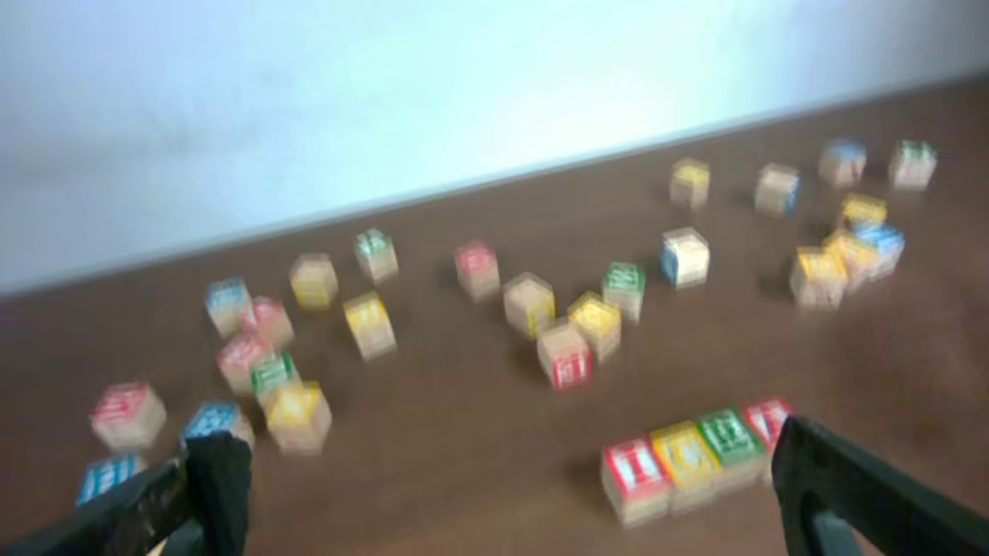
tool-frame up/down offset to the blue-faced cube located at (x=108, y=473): down by 18.3 centimeters
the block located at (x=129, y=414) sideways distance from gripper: left by 26.8 centimeters
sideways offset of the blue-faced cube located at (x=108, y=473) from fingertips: left by 25.0 centimeters
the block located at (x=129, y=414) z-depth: 36.4 centimeters
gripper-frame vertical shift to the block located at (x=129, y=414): down by 17.7 centimeters
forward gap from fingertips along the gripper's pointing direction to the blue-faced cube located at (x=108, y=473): 16.2 centimeters
